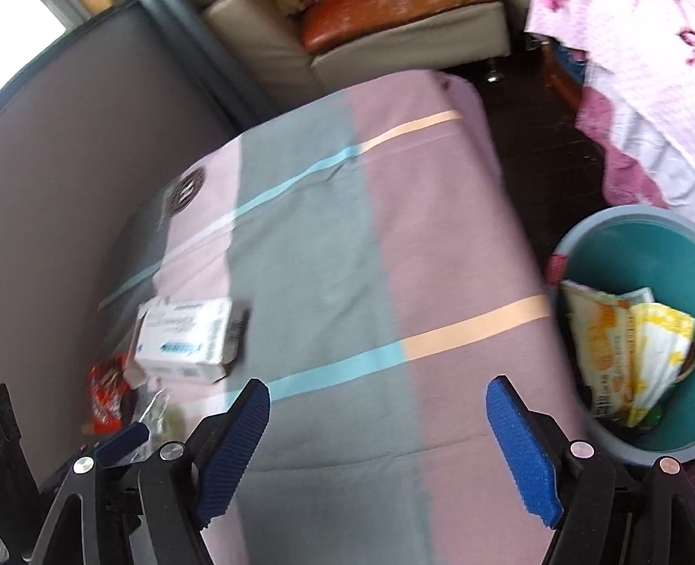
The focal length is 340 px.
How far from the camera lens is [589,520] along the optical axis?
41 mm

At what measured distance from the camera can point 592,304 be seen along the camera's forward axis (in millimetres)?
249

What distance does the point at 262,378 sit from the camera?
0.832ft

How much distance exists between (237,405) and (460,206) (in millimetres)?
211

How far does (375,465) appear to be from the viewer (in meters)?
0.19

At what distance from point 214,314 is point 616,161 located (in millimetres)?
611

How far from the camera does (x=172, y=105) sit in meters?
0.84

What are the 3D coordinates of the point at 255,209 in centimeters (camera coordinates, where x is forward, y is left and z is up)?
(34.9, 10.0, 7.8)

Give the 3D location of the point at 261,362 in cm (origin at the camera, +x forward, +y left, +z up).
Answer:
(26.0, 7.0, -6.4)

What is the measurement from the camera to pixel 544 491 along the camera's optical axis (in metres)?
0.06

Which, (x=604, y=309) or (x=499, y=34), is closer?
(x=604, y=309)

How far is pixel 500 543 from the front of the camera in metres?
0.14

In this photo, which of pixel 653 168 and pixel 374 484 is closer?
pixel 374 484

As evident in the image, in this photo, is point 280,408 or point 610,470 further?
point 280,408

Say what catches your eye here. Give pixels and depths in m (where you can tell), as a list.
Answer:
- carton [186,340]: 0.279 m
- grey wall [55,161]

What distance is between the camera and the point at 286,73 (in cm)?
92.4

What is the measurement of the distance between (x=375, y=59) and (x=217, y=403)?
1027 millimetres

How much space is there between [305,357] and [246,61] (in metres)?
1.01
